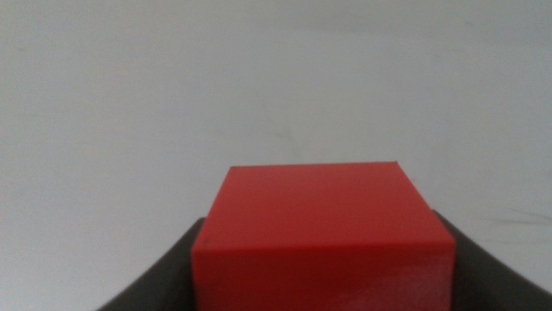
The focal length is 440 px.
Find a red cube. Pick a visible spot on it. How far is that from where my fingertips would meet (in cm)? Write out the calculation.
Where the fingertips would meet: pixel (327, 244), depth ≈ 11.9 cm
Red cube: pixel (324, 238), depth ≈ 8.7 cm
Ahead = object depth − fingertip depth = 8.7 − 11.9 = -3.2 cm
Right of the fingertips ≈ -0.2 cm
Down from the fingertips ≈ -0.9 cm
Distance = √(ahead² + right² + down²) = √((-3.2)² + (-0.2)² + (-0.9)²) = 3.3 cm
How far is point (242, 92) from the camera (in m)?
0.216
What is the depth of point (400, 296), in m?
0.088
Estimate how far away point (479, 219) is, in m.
0.218
